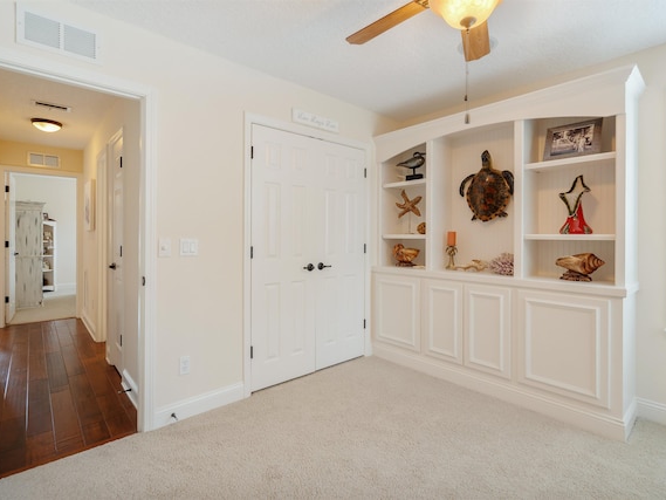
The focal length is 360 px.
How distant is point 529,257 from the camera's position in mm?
2726

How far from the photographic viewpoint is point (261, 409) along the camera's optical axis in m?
2.56

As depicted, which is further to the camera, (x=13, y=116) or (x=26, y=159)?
(x=26, y=159)

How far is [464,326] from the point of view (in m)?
2.93

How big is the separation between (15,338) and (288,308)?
3.70 m

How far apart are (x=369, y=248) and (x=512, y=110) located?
1.75 m

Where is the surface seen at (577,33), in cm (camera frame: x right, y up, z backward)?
(153, 136, -221)

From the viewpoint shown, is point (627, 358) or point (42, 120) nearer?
point (627, 358)

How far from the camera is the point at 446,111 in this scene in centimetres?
355

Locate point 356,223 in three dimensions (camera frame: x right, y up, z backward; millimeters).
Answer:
(236, 269, -3559)

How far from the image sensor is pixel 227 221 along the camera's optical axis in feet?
8.68

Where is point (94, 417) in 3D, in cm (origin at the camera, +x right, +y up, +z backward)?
(-165, -116, -249)

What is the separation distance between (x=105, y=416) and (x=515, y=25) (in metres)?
3.69

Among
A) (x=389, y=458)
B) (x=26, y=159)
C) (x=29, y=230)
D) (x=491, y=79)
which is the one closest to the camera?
(x=389, y=458)

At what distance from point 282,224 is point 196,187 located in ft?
2.49

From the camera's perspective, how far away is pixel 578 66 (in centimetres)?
264

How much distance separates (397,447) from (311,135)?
8.19ft

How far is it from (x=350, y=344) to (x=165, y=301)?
1.84m

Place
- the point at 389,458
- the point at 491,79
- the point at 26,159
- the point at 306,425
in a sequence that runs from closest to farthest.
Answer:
1. the point at 389,458
2. the point at 306,425
3. the point at 491,79
4. the point at 26,159

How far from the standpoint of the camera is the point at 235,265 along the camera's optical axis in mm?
2700

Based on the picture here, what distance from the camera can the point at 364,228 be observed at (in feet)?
11.9

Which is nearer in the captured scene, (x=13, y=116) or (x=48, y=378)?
(x=48, y=378)

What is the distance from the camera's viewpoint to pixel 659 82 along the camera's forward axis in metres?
2.35
